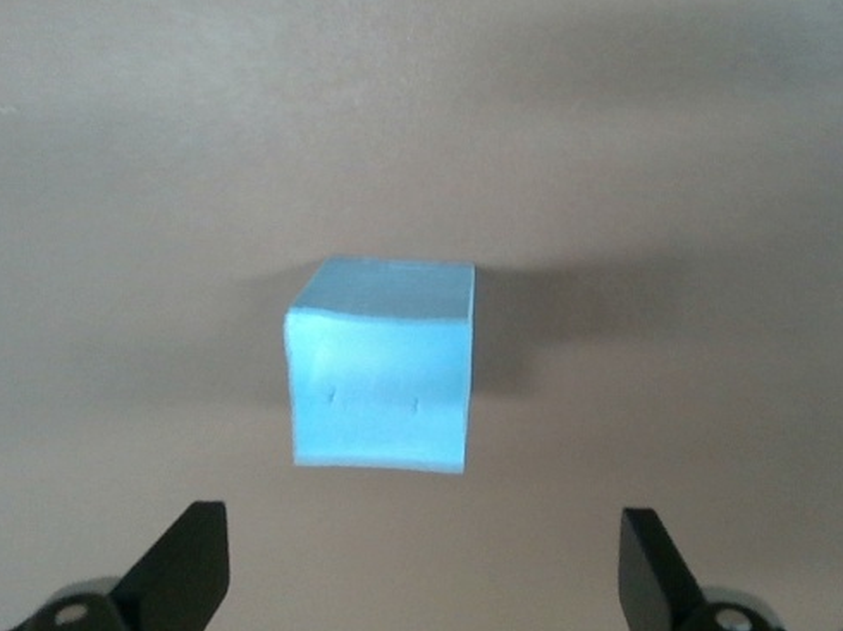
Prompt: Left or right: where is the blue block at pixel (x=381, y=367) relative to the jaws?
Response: Left.

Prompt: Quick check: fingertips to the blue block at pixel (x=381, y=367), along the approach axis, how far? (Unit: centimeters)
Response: About 5.8 cm.

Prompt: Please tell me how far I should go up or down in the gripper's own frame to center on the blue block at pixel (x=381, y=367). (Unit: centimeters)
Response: Up: 3.4 cm.

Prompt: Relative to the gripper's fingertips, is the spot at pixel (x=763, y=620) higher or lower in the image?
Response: Lower.

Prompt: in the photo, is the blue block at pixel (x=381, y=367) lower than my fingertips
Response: No.

